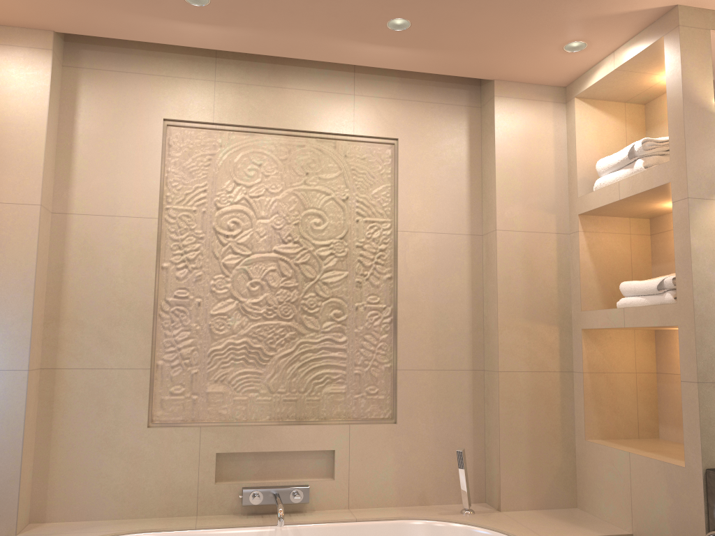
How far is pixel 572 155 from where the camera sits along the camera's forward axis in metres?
2.91

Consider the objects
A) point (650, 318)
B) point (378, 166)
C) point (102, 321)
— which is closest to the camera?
point (650, 318)

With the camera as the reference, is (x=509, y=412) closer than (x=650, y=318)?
No

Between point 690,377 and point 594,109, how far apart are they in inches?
54.4

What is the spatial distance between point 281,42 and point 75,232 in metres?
1.17

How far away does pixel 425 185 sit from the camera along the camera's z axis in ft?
9.65

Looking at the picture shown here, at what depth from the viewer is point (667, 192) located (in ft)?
7.95

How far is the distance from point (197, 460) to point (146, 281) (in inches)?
30.7

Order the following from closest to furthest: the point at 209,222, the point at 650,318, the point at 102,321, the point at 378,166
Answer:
the point at 650,318, the point at 102,321, the point at 209,222, the point at 378,166

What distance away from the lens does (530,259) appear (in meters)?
2.85

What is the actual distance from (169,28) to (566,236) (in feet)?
6.44

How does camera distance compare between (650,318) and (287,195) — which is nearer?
(650,318)

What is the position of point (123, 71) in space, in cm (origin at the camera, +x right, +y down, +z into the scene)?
(-102, -86, 270)

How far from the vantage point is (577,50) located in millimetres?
2624

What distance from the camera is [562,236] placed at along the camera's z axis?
2901 mm

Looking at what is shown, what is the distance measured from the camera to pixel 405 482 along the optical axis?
276 centimetres

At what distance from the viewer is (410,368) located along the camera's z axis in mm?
2825

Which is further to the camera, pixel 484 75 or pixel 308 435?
pixel 484 75

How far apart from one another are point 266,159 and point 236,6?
0.70 m

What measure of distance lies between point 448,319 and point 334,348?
0.55 m

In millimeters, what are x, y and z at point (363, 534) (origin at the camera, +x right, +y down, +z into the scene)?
(24, 1089, 2525)

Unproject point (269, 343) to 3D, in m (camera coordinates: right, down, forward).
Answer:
(-0.39, 0.33, 2.73)

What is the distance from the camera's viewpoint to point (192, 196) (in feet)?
8.95
